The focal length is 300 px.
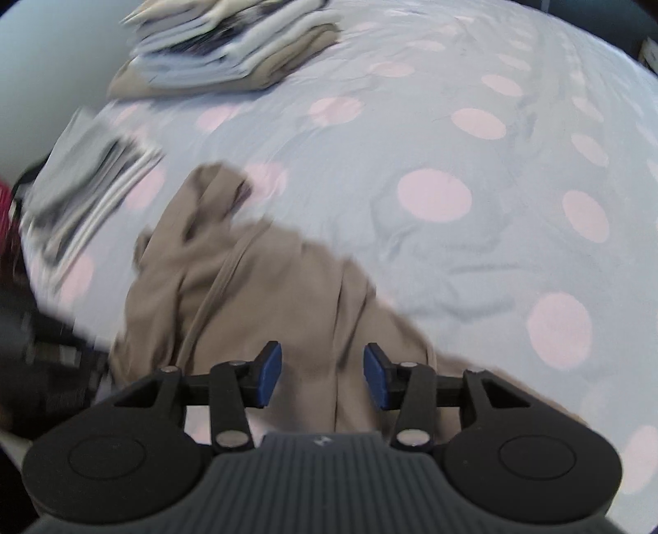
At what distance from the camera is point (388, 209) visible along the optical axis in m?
0.28

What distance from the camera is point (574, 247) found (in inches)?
9.16

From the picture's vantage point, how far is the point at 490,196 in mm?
272

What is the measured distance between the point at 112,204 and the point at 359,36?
0.56 m

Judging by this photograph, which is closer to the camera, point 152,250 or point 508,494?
point 508,494

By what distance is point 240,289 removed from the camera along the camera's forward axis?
0.659 feet

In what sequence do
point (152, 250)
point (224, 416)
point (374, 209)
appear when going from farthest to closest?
point (374, 209) → point (152, 250) → point (224, 416)

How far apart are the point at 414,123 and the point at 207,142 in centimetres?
27.2

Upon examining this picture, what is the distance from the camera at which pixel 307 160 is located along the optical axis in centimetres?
32.5

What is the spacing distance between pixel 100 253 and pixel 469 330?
1.385ft

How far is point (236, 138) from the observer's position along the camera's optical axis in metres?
0.36

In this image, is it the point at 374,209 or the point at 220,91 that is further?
the point at 220,91

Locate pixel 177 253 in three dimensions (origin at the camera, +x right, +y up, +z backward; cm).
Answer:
(-11.3, 2.0, -22.0)

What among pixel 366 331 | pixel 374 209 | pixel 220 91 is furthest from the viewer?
pixel 220 91

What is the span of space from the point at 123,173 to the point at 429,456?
465 mm

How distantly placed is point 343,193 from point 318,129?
0.375ft

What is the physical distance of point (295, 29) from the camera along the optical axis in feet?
1.31

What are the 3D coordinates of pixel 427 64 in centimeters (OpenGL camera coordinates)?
(17.5, 35.9, -40.6)

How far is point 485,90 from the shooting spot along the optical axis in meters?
0.36

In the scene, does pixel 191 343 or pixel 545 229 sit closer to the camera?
pixel 191 343

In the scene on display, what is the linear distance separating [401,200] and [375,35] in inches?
18.91

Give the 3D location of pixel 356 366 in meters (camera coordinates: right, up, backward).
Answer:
(0.020, -0.053, -0.181)

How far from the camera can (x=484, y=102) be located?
345 millimetres
